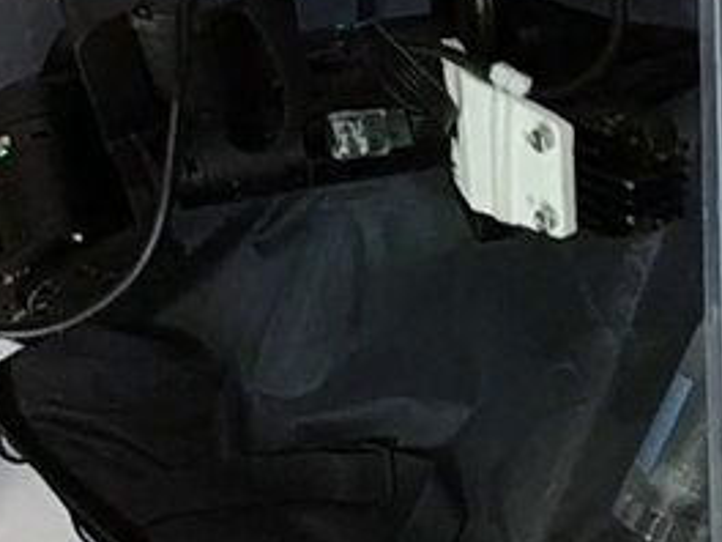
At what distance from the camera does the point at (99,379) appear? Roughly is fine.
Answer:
About 47 cm.
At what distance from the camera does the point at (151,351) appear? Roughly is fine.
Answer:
About 49 cm.
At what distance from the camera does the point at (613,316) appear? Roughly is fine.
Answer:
About 37 cm.
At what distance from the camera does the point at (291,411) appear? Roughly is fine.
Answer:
About 45 cm.
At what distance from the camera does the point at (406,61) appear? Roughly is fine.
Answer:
About 30 cm.
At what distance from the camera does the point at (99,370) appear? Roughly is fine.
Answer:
About 47 cm.
